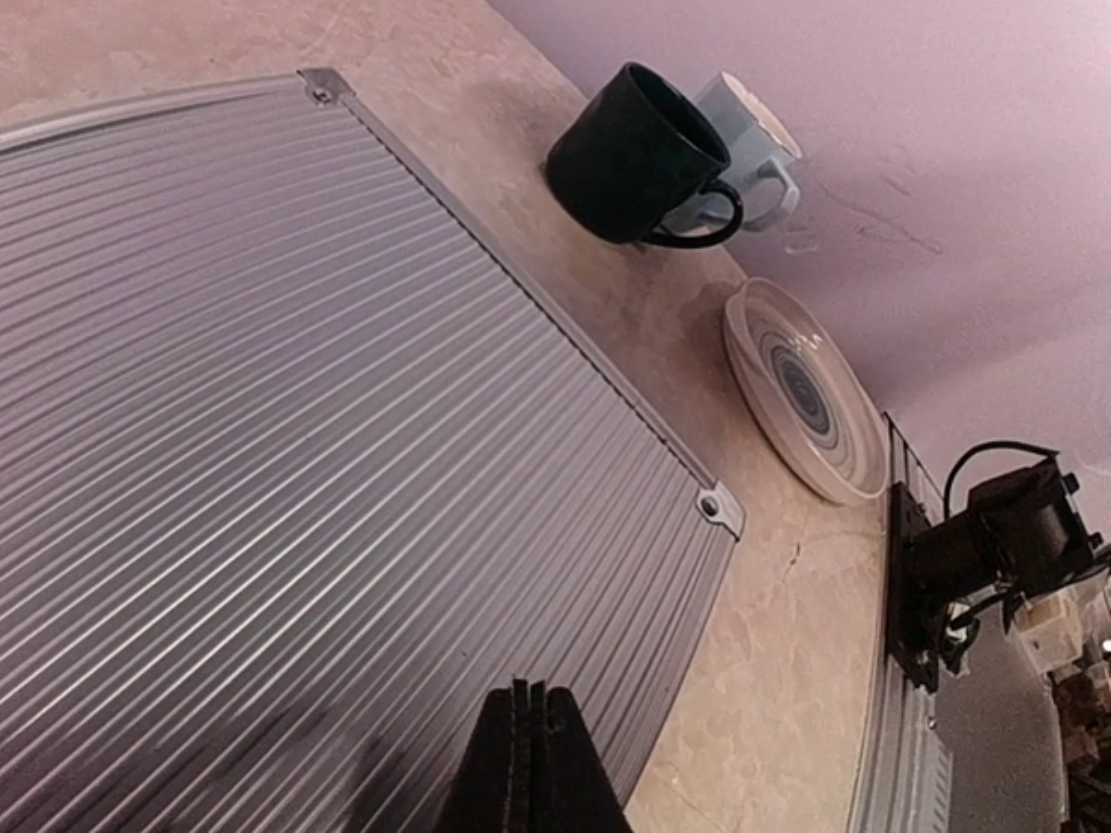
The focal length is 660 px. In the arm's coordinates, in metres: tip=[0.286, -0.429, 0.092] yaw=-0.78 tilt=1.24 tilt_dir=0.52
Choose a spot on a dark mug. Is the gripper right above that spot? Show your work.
Dark mug: at (638, 151)
Spot straight below the gripper: (332, 755)
Offset right in the image ≈ 0.103 m
Offset up in the image ≈ 0.304 m
Image right, in the arm's axes = (cos(yaw), sin(yaw)) = (cos(-0.78), sin(-0.78)) = (0.711, -0.703)
Image up, in the arm's axes = (-sin(yaw), cos(yaw)) = (0.703, 0.711)
Move = offset right · image right + offset up · image up = 0.103 · (0.711, -0.703) + 0.304 · (0.703, 0.711) = (0.287, 0.144) m
Goal = tip + move = (0.286, -0.429) + (0.287, 0.144) = (0.573, -0.285) m
Length of the move = √(0.287² + 0.144²) = 0.321 m
Lined up (within 0.02 m)? 0.321 ≥ 0.02, so no
